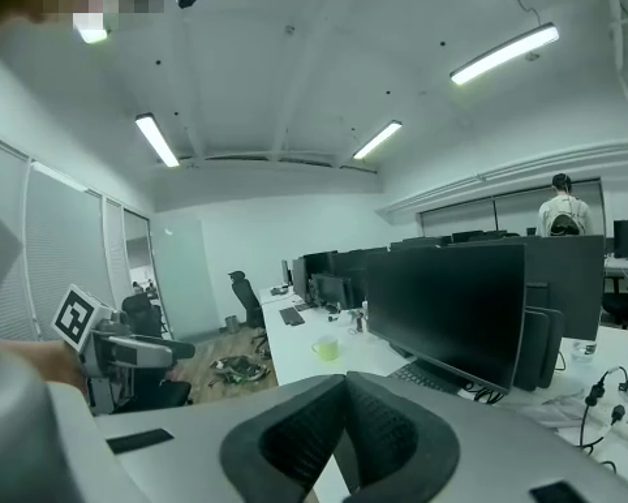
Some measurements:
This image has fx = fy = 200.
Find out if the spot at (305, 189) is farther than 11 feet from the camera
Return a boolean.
true

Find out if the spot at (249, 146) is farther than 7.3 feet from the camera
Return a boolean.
true

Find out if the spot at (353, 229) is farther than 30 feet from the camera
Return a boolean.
false

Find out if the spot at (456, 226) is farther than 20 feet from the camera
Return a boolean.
false

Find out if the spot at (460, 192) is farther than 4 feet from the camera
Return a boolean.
true

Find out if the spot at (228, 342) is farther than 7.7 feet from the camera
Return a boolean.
true

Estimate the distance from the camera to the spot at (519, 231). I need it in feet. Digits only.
6.9

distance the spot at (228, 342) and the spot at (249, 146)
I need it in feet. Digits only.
12.1

